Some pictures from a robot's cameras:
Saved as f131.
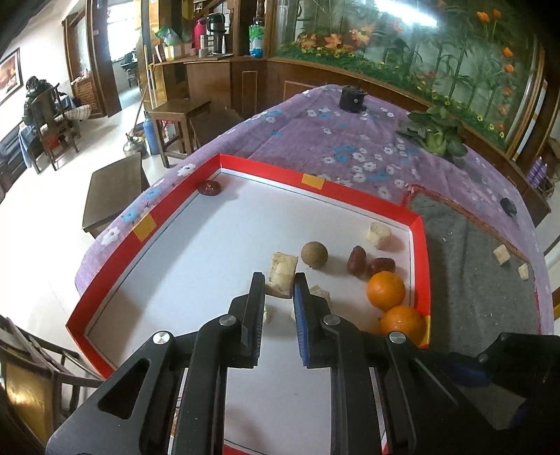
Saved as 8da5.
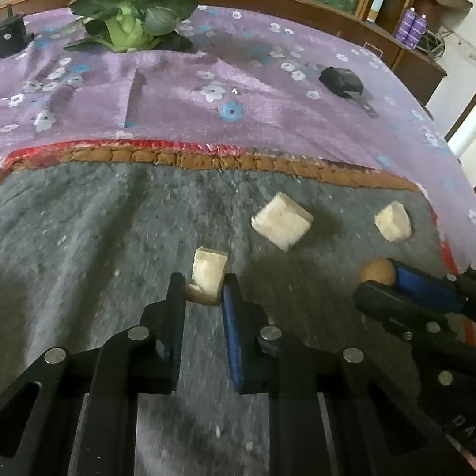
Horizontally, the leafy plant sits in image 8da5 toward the left.
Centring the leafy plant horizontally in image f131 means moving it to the left.
